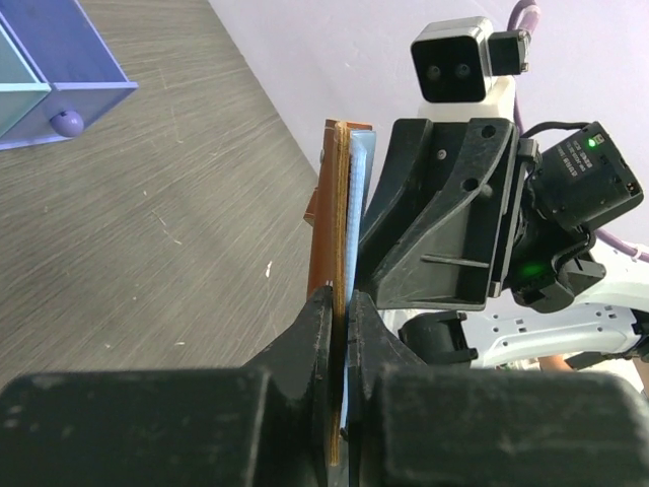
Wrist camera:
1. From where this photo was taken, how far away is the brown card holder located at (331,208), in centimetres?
About 12.2cm.
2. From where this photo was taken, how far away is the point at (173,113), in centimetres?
About 48.1cm.
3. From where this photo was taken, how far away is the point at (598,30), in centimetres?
About 58.9cm.
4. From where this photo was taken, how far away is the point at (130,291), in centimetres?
About 34.0cm.
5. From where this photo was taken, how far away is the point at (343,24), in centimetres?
About 65.0cm.
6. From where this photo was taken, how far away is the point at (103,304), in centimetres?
About 31.6cm.
